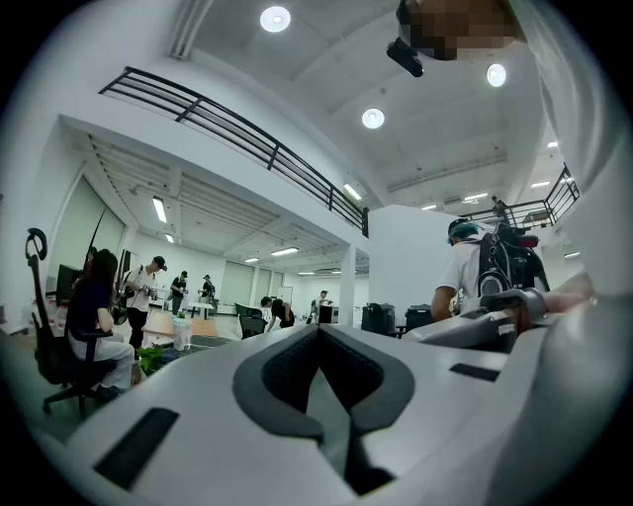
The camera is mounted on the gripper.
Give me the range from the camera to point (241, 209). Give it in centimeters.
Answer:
I'd say 271.0 centimeters.
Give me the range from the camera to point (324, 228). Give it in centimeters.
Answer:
I'd say 277.7 centimeters.
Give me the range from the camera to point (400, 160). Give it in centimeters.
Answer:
I'd say 457.3 centimeters.
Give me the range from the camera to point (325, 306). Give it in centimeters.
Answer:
I'd say 375.4 centimeters.
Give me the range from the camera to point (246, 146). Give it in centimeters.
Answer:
I'd say 199.0 centimeters.
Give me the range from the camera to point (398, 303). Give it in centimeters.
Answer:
I'd say 327.9 centimeters.
